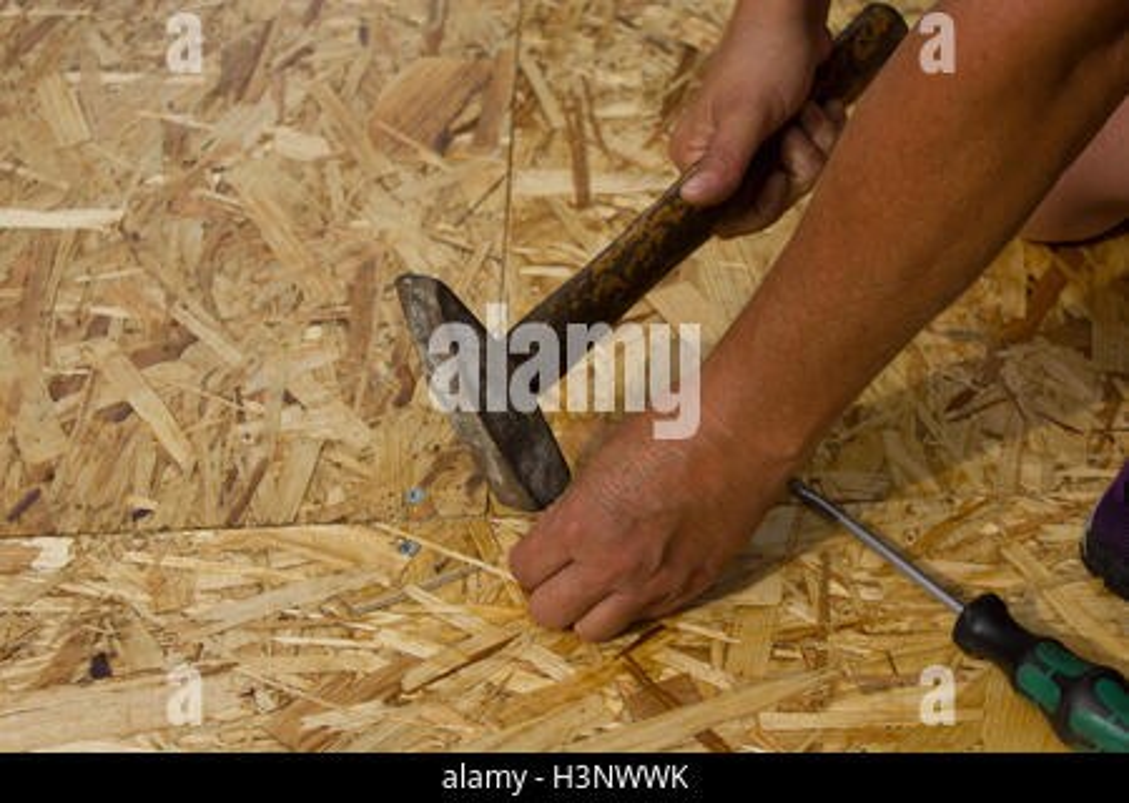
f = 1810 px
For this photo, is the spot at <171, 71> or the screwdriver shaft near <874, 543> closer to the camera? the screwdriver shaft near <874, 543>
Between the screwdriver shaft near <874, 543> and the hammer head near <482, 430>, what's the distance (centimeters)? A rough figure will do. approx. 18 cm
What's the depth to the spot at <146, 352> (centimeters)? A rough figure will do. approx. 89 cm
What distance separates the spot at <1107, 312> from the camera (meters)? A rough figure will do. approx. 0.90 m
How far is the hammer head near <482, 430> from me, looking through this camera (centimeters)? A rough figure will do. approx. 74 cm
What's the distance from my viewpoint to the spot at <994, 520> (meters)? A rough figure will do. approx. 0.81 m
